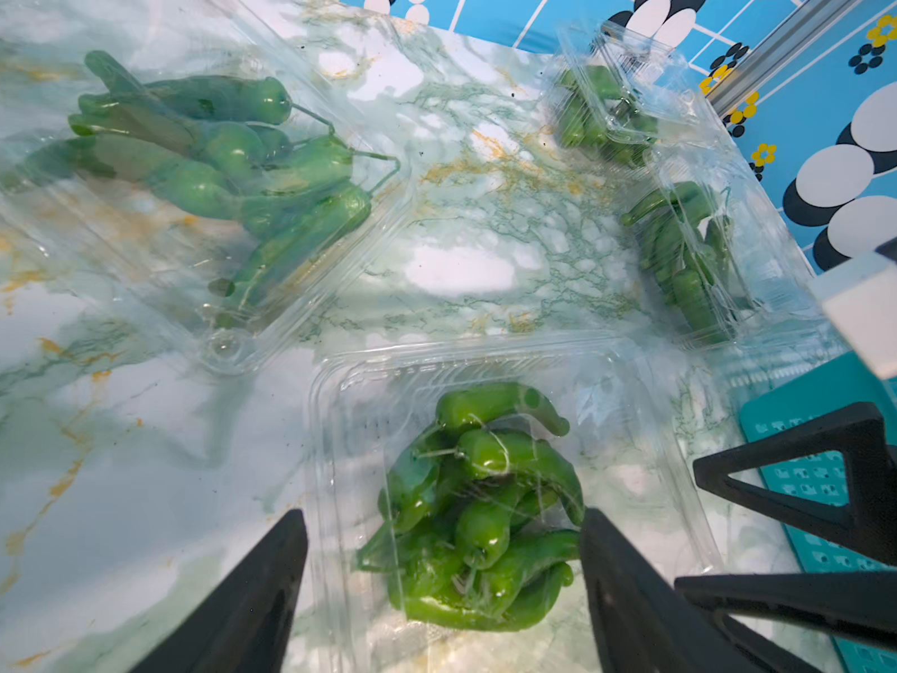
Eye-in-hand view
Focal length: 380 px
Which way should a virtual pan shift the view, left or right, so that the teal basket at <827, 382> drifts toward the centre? Right.
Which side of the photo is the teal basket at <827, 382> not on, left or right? Left.
